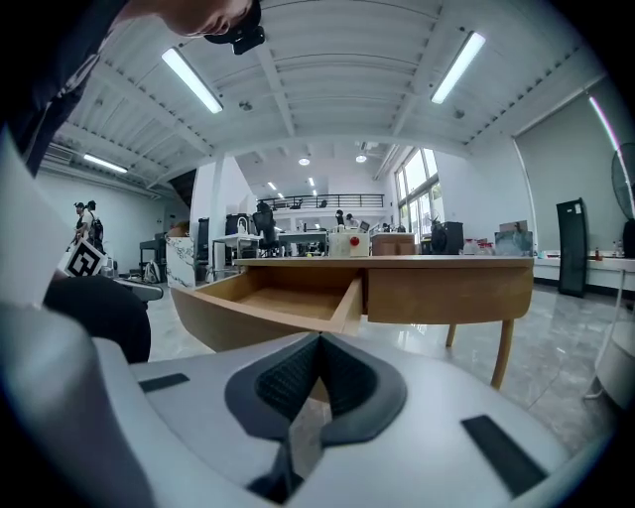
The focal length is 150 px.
Looking at this photo, what's the depth of the spot at pixel [222, 212]? A rough figure will do. Tell me briefly.
=> It's 2.6 m away.
what is distance of the spot at pixel [435, 148] to the camera
A rough figure will do. Tell me briefly.
=> I'd say 2.3 m.
Give me the direct distance from the spot at pixel [396, 162] to the spot at pixel [263, 246]. A rough figure will do. Tell me briefly.
=> Estimated: 7.3 m.
What depth does the camera see the spot at pixel [285, 188] at? A rough figure will do. Tell me briefly.
=> It's 7.0 m away.
Please determine how far apart the spot at pixel [285, 188] and the spot at pixel [255, 279] are. A rough figure will do. Tell me briefly.
=> It's about 7.5 m.
